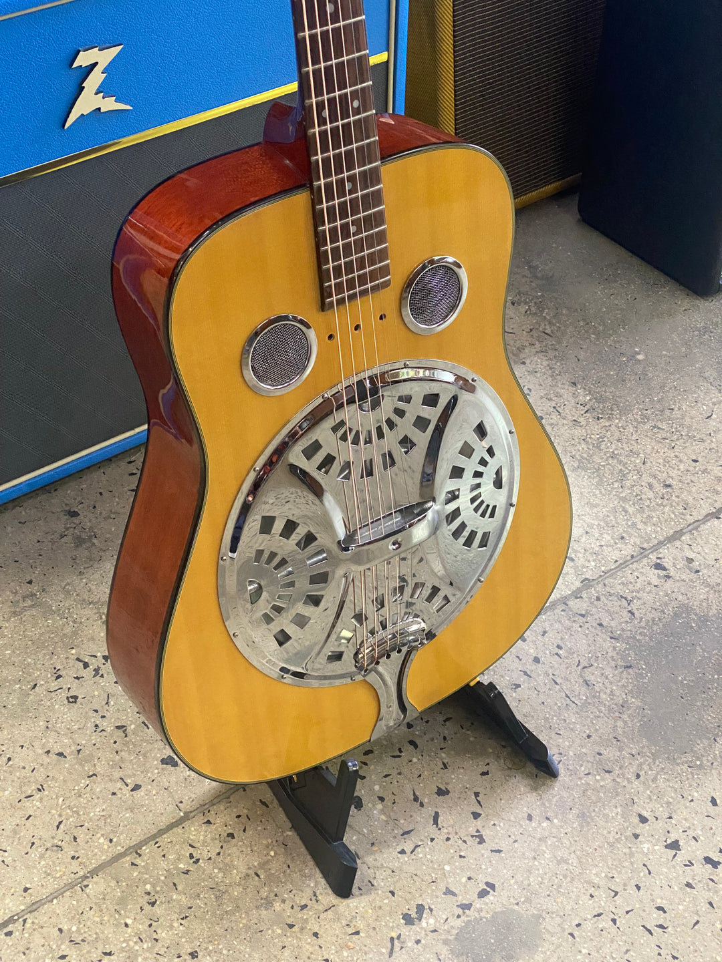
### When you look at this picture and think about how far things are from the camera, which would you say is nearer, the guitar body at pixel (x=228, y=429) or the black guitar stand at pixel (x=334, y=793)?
the guitar body

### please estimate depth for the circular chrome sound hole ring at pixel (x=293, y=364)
103.0 cm

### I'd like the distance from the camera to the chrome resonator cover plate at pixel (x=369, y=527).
113.0 cm

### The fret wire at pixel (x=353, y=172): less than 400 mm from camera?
no

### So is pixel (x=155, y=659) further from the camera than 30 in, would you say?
yes

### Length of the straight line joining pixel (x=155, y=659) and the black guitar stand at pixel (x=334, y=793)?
23.5 cm

